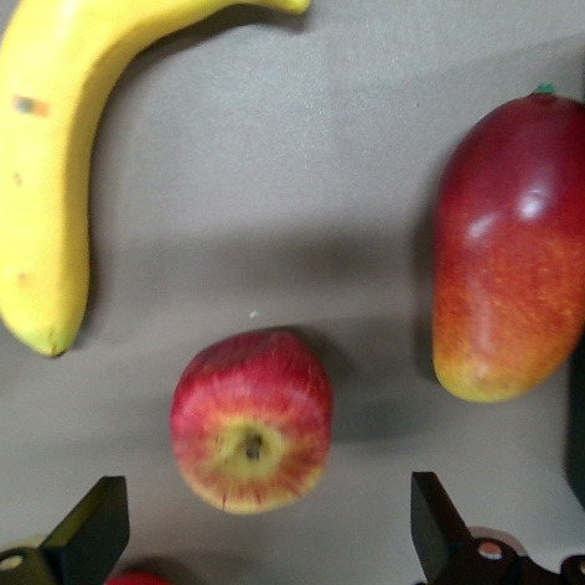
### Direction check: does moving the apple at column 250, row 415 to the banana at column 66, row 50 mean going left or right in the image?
left

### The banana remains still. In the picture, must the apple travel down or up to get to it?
up

